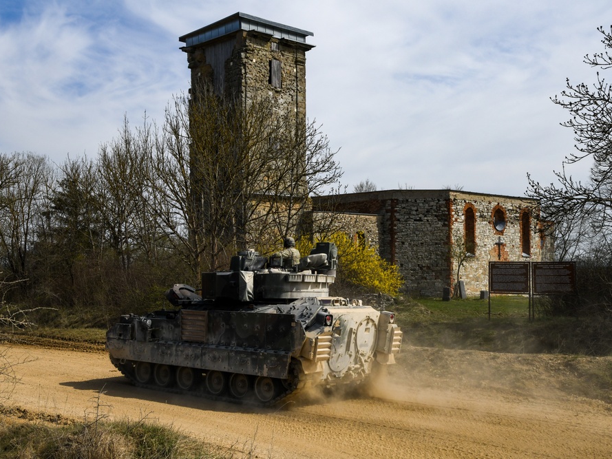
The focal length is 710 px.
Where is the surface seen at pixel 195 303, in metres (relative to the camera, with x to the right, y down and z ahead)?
(-1.95, 1.31, 12.52)

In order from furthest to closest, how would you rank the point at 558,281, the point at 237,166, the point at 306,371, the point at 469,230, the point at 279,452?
the point at 469,230
the point at 237,166
the point at 558,281
the point at 306,371
the point at 279,452

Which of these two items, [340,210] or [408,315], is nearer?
[408,315]

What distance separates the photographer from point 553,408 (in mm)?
10589

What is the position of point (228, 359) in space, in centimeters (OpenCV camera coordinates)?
(-124, 207, 1128)

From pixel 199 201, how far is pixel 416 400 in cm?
1164

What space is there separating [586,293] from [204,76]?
22.3 m

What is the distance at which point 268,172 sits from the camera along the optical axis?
21878mm

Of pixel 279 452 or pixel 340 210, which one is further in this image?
pixel 340 210

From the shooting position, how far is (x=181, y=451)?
7.47 m

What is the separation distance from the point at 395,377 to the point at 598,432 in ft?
15.8

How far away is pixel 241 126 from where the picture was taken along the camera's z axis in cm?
2065

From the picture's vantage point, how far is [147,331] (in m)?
12.7

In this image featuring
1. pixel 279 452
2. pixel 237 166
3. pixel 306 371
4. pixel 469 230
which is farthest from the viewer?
pixel 469 230

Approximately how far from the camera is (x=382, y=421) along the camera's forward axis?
383 inches

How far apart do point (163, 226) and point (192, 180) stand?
2.47 m

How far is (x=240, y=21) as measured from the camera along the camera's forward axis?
31.6 meters

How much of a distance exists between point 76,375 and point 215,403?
14.0 feet

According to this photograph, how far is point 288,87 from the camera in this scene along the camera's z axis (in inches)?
1306

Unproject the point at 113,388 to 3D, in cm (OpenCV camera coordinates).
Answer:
(-343, 284, 1269)

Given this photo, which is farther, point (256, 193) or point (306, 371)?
point (256, 193)

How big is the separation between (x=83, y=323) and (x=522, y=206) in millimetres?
20539

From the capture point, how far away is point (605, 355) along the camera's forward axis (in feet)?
44.2
